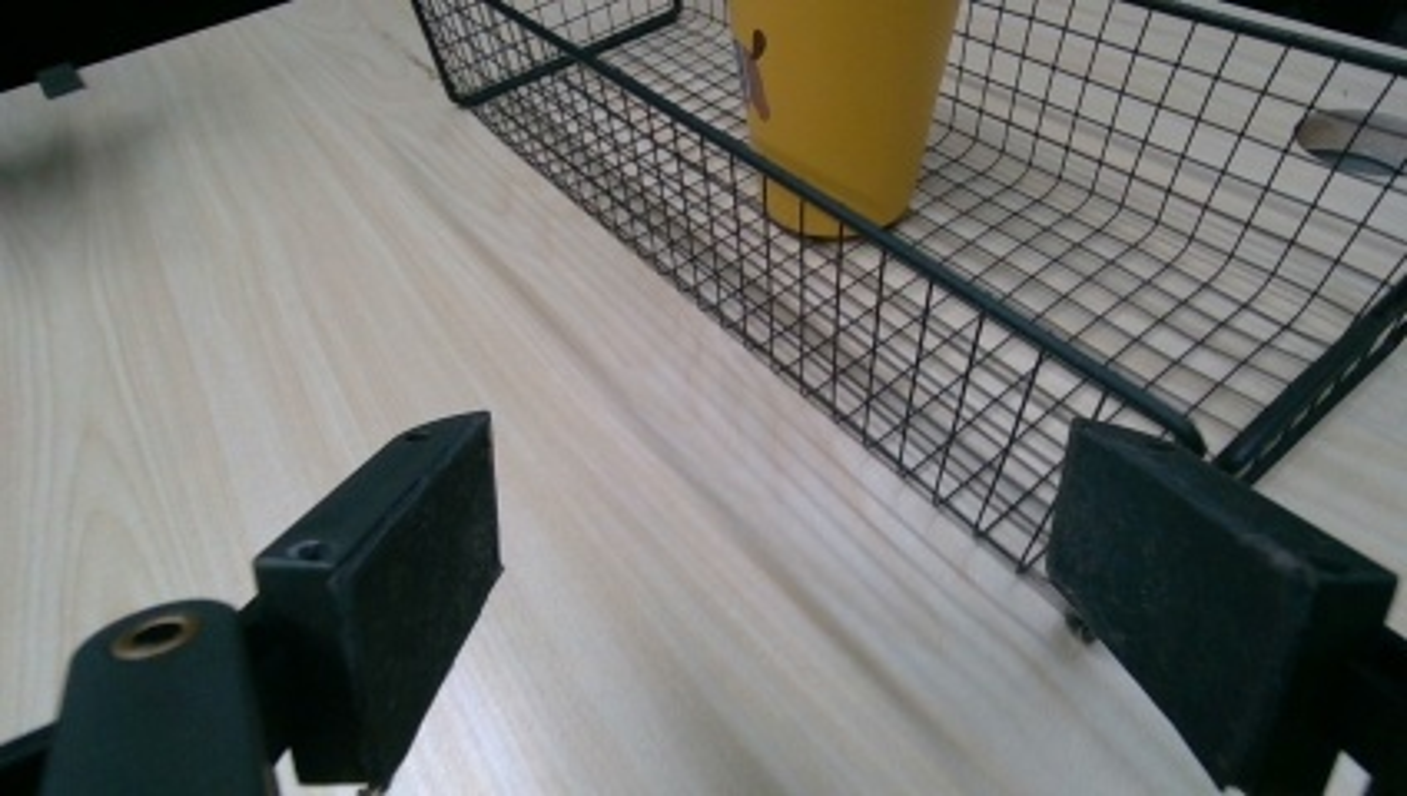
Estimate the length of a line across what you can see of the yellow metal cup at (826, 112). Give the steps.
Physical size ≈ 6.0 cm
Edges: (748, 112), (930, 112)
Size in the image = 930 - 748 = 182 px
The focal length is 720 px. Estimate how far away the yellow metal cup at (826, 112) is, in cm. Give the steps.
Distance from the camera = focal length * physical size / size in the image = 720 * 6.0 / 182 = 23.7 cm
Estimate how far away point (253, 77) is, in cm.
42.6
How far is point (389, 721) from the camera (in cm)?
6.5
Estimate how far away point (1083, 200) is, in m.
0.274
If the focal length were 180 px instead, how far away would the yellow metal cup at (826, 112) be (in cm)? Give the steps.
Distance from the camera = focal length * physical size / size in the image = 180 * 6.0 / 182 = 5.9 cm
